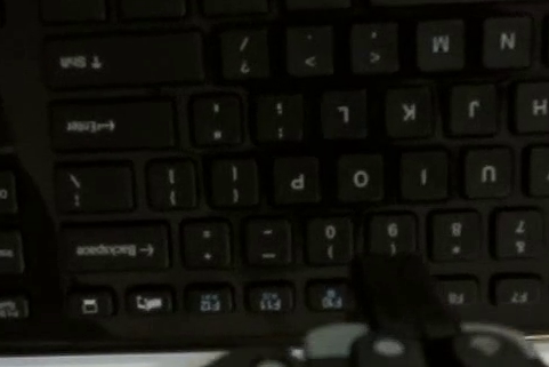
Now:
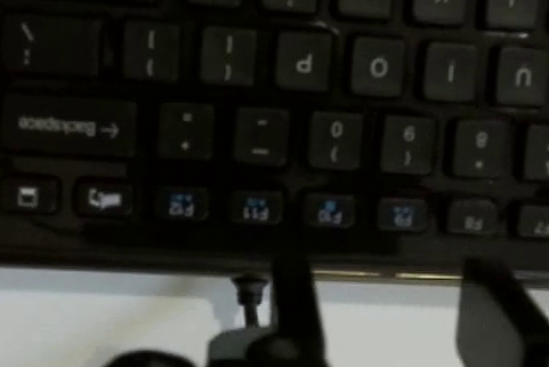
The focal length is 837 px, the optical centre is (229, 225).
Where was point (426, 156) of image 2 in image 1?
[409, 246]
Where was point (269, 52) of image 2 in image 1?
[268, 175]
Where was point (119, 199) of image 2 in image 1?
[160, 302]
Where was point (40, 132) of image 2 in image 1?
[94, 256]
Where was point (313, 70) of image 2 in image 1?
[305, 186]
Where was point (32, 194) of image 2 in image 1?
[93, 304]
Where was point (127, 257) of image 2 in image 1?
[173, 344]
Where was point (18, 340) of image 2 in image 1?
out of view
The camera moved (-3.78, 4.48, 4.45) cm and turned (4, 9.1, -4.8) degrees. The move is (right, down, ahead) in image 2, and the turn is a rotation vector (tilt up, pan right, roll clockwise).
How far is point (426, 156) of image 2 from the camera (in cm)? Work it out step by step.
Match in image 1: (409, 246)
Lens distortion: small
With the camera's turn undone = (409, 246) rotated by (-4, -9.1, 4.8) degrees = (269, 313)
Parallax in x = 269 - 426 = -157 px
Pixels from centre = 269 - 229 = 40 px
Depth = (focal length · move right - pixels from centre · move ahead) / parallax = (837 · (-3.78) - 40 · 4.45) / (-157) = (-3163.86 - 178) / (-157) = -3341.86 / (-157) = 21.3 cm
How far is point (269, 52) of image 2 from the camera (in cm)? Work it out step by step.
Match in image 1: (268, 175)
Lens distortion: small
With the camera's turn undone = (268, 175) rotated by (-4, -9.1, 4.8) degrees = (136, 231)
Parallax in y = 231 - 52 = 179 px
Pixels from centre = 231 - 225 = 6 px
Depth = (focal length · move down - pixels from centre · move ahead) / parallax = (837 · 4.48 - 6 · 4.45) / 179 = (3749.76 - 26.7) / 179 = 3723.06 / 179 = 20.8 cm
